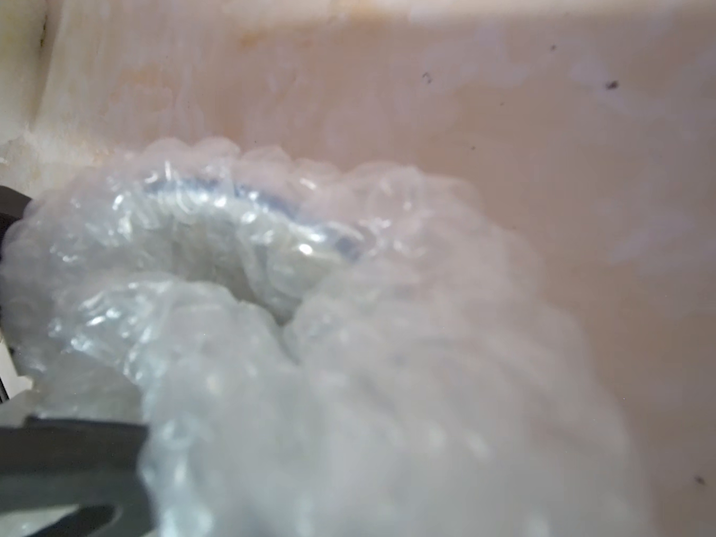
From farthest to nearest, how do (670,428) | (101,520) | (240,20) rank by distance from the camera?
(240,20) > (670,428) > (101,520)

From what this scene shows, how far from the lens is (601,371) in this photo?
9.2cm

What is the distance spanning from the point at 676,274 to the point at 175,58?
8.33 inches

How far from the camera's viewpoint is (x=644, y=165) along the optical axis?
86mm

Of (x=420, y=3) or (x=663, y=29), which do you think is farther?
(x=420, y=3)

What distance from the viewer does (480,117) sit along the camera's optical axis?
101mm

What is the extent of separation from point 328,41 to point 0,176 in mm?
510

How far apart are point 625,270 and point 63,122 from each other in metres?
0.368

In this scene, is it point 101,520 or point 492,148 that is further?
point 492,148

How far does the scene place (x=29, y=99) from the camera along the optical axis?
0.298 metres

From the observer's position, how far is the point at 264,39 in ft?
0.456

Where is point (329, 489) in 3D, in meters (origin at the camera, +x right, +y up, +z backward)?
(-0.005, -0.031, -0.055)

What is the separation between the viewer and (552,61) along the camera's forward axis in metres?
0.093

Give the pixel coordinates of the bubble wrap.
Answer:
[352, 385]

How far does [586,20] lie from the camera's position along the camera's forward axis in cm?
8.9

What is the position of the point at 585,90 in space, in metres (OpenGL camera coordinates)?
(0.051, 0.038, -0.090)

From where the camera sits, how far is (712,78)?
0.081 m
